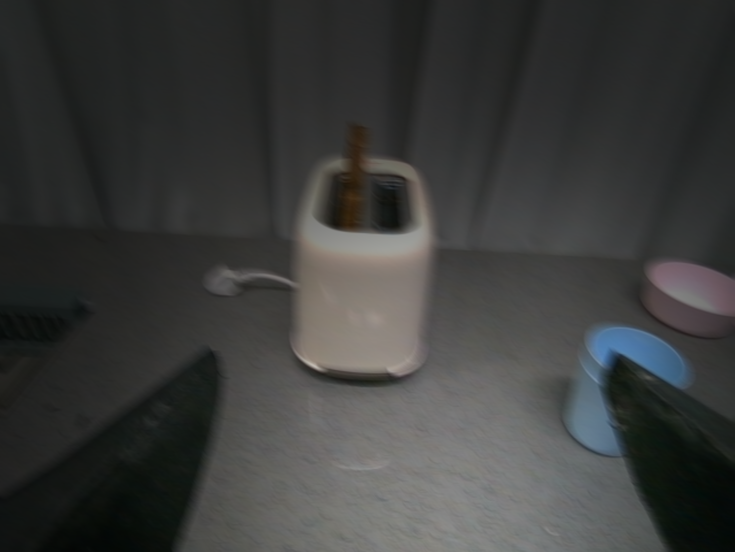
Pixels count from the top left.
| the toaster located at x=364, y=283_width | 4.8 inches. |
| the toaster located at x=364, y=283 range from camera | 15.8 inches. |
